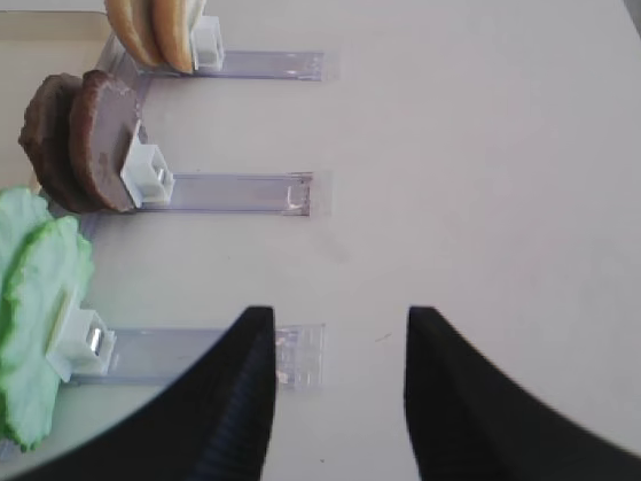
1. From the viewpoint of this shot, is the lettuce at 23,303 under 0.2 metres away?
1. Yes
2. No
2. No
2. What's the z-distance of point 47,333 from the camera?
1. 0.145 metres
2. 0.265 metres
2. 0.265 metres
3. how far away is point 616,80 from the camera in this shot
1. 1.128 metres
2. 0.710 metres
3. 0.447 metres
3. 0.447 metres
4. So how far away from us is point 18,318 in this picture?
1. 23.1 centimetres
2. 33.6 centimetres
1. 23.1 centimetres
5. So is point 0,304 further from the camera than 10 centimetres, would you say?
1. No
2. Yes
2. Yes
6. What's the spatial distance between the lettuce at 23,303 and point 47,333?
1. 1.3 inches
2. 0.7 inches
1. 1.3 inches
